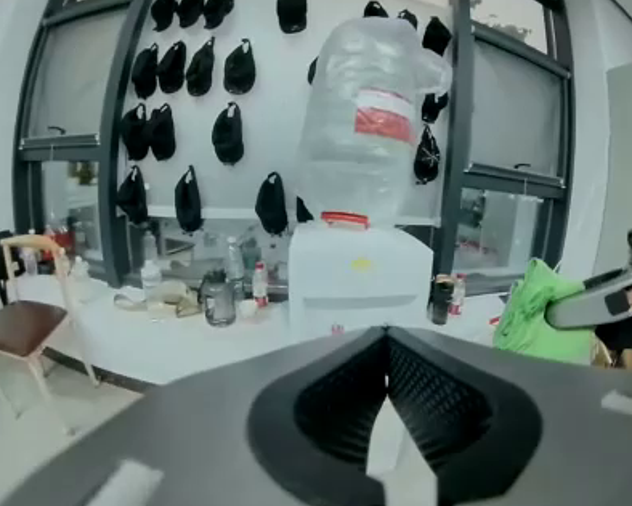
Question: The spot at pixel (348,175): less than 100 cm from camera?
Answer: yes

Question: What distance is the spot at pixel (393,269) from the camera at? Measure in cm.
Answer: 46.7 cm.

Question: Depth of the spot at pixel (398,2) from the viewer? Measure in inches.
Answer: The spot at pixel (398,2) sits about 30.5 in away.

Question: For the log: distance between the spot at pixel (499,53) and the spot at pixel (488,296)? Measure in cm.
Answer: It comes to 142.5 cm.

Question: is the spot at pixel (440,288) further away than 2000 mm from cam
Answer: no

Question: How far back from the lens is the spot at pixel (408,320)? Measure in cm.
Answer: It's about 52.1 cm away.

